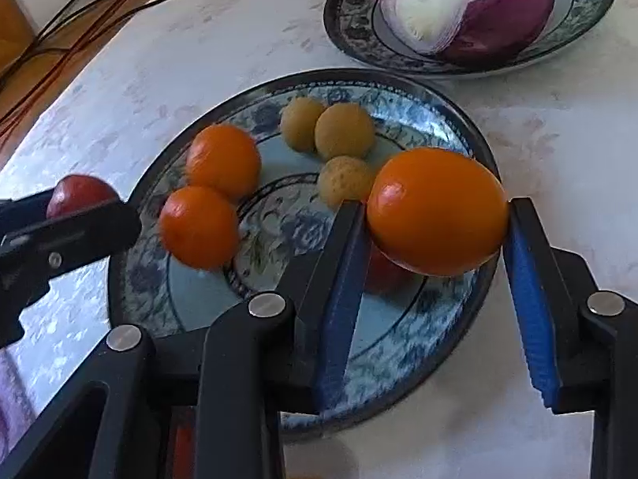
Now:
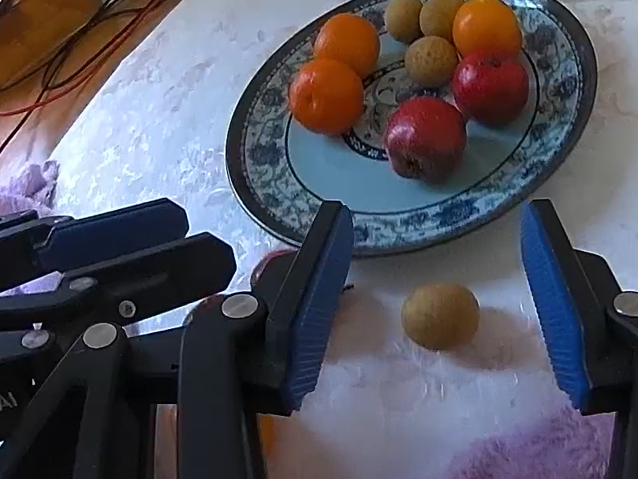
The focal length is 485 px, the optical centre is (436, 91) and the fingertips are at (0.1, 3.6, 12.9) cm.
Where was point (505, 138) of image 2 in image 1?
[389, 303]
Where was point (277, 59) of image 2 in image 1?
[166, 158]
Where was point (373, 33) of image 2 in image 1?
[253, 149]
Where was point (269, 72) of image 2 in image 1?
[155, 176]
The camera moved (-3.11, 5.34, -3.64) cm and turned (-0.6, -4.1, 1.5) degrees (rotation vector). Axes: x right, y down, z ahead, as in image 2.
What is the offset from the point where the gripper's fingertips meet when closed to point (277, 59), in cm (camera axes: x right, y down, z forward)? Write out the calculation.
In image 1: (166, 158)
Lens distortion: too large to triangulate
Estimated depth ≈ 26.1 cm
Right of the camera ≈ -8.9 cm
Down from the camera ≈ -1.8 cm
From the fingertips = (right, down, depth) - fingertips = (-8.9, -1.8, 26.1) - (0.1, 3.6, 12.9) = (-9.0, -5.4, 13.2) cm
Between the fingers? no
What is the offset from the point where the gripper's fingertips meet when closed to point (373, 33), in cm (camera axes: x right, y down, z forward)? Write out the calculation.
In image 1: (253, 149)
Lens distortion: small
Without the rotation = (253, 149) rotated by (0.6, 4.1, -1.5) degrees = (293, 147)
Parallax in y = 147 - 33 = 114 px
Pixels from centre = 147 - 91 = 56 px
Depth = (focal length * move down - pixels from centre * move ahead) / parallax = (485 * 5.34 - 56 * (-3.64)) / 114 = (2589.9 - (-203.84)) / 114 = 2793.74 / 114 = 24.5 cm
Right of the camera = (x - centre x) * depth / focal length = (373 - 436) * 24.5 / 485 = -3.2 cm
Down from the camera = (y - centre y) * depth / focal length = (33 - 91) * 24.5 / 485 = -2.9 cm
From the fingertips = (right, down, depth) - fingertips = (-3.2, -2.9, 24.5) - (0.1, 3.6, 12.9) = (-3.3, -6.5, 11.6) cm
Between the fingers? no
